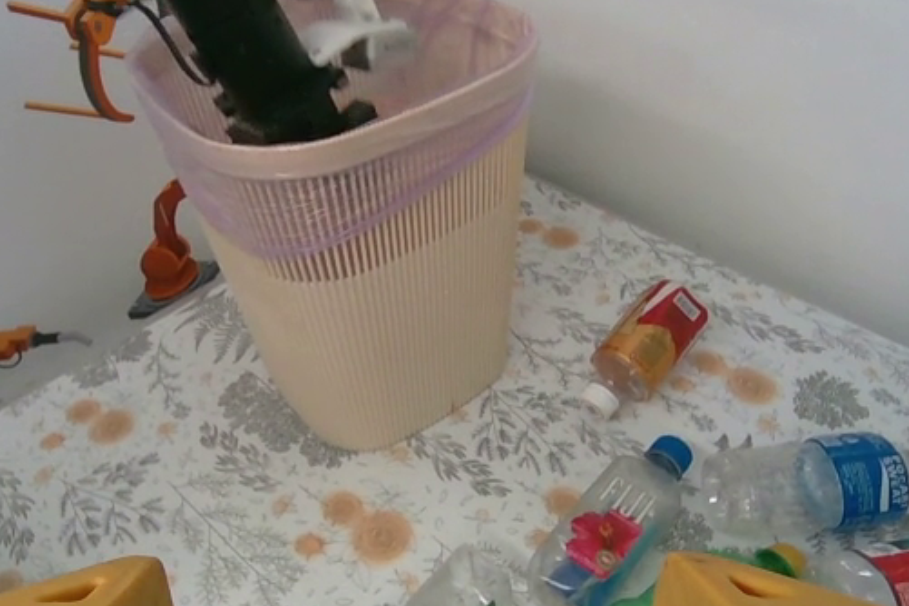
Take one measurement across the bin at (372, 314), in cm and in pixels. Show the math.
Physical size: about 23.5 cm
Edges: (220, 263), (527, 115)
Apparent size = sqrt((527 - 220)^2 + (263 - 115)^2) = 341 px
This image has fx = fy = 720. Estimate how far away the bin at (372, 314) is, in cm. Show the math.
Depth = focal length * physical size / apparent size = 720 * 23.5 / 341 = 49.6 cm
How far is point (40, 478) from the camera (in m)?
0.620
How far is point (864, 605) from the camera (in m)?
0.075
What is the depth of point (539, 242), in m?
0.788
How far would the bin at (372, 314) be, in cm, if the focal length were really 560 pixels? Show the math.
Depth = focal length * physical size / apparent size = 560 * 23.5 / 341 = 38.6 cm
